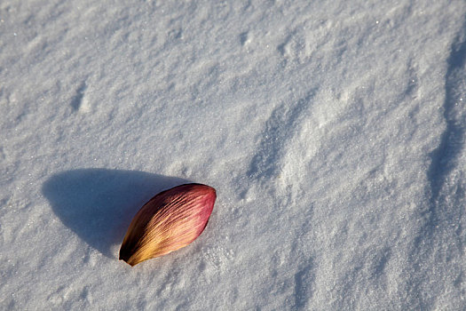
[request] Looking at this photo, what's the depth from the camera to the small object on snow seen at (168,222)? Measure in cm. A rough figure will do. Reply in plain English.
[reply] Seen from the camera, the small object on snow seen at (168,222) lies at a depth of 31 centimeters.
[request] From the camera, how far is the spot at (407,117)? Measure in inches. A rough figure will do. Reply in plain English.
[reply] The spot at (407,117) has a depth from the camera of 13 inches.
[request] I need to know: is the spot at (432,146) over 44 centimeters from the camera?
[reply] No.
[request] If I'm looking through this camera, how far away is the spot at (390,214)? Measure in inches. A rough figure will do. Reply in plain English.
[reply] The range from the camera to the spot at (390,214) is 13 inches.
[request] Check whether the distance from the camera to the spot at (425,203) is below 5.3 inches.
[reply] No.
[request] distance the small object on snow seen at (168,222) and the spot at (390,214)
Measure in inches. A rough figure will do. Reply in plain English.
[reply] The straight-line distance between the small object on snow seen at (168,222) and the spot at (390,214) is 4 inches.
